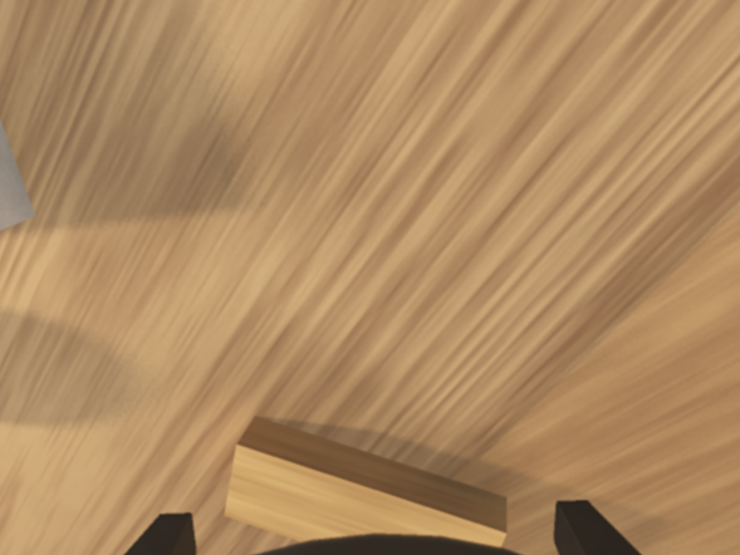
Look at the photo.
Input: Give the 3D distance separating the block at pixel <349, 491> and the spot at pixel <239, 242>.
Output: about 7.8 cm
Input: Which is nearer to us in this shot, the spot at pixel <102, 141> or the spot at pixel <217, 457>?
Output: the spot at pixel <102, 141>
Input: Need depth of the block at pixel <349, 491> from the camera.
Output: about 18.0 cm
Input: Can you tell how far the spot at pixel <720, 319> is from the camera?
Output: about 15.5 cm
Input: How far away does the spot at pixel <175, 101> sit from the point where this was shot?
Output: about 16.1 cm
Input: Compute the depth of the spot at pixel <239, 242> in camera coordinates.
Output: about 17.3 cm
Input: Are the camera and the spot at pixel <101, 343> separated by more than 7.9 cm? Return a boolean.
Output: true
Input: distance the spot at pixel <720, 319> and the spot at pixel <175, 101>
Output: about 15.0 cm
